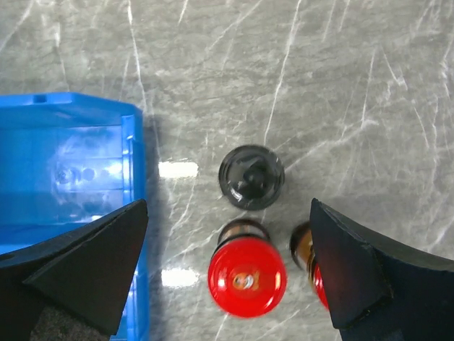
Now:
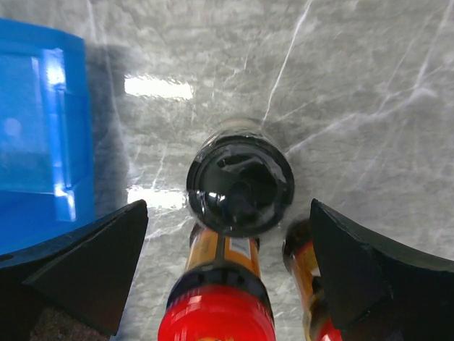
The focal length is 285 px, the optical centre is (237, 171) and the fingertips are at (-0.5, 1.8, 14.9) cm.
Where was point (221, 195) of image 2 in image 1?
[240, 181]
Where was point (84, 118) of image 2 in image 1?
[142, 159]
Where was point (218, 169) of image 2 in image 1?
[237, 165]
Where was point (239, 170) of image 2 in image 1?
[250, 164]
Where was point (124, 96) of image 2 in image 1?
[165, 146]
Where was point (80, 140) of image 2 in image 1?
[140, 174]
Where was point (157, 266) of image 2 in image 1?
[192, 276]
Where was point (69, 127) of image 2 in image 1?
[134, 165]
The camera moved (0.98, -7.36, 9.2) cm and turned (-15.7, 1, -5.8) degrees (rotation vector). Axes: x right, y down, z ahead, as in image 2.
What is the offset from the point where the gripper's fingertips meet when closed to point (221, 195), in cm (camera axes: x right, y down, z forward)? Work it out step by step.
Same point in image 1: (240, 181)
Lens distortion: small
Corrected for the turn = (240, 181) rotated by (15.7, -1, 5.8) degrees = (238, 102)
Parallax in y = 102 − 195 = -93 px
Pixels from centre = 102 − 171 = -69 px
Depth = (focal length × move down − pixels from centre × move ahead) ÷ parallax = (285 × (-7.36) − (-69) × 9.2) ÷ (-93) = (-2097.6 − (-634.8)) ÷ (-93) = -1462.8 ÷ (-93) = 15.7 cm
Right of the camera = (x − centre x) × depth ÷ focal length = (221 − 237) × 15.7 ÷ 285 = -0.9 cm
Down from the camera = (y − centre y) × depth ÷ focal length = (195 − 171) × 15.7 ÷ 285 = 1.3 cm
Offset = (right, down, depth) − fingertips = (-0.9, 1.3, 15.7) − (-0.5, 1.8, 14.9) = (-0.4, -0.5, 0.8) cm
Between the fingers? maybe
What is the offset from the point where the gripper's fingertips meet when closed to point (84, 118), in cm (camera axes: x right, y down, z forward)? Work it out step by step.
Same point in image 1: (142, 159)
Lens distortion: small
Corrected for the turn = (142, 159) rotated by (15.7, -1, 5.8) degrees = (137, 67)
Parallax in x = 137 − 84 = 53 px
Pixels from centre = 137 − 237 = -100 px
Depth = (focal length × move right − pixels from centre × move ahead) ÷ parallax = (285 × 0.98 − (-100) × 9.2) ÷ 53 = (279.3 − (-920)) ÷ 53 = 1199.3 ÷ 53 = 22.6 cm
Right of the camera ≈ -12.3 cm
Down from the camera ≈ -4.3 cm
Offset = (right, down, depth) − fingertips = (-12.3, -4.3, 22.6) − (-0.5, 1.8, 14.9) = (-11.8, -6.1, 7.7) cm
Between the fingers? no
